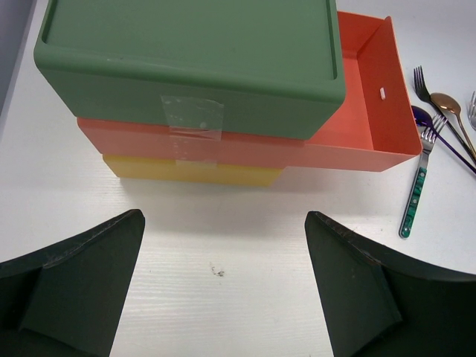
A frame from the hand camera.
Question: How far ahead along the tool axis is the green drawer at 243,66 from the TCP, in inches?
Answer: 3.7

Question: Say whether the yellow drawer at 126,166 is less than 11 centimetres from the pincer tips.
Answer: no

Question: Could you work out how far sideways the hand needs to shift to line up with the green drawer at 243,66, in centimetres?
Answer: right 1.1

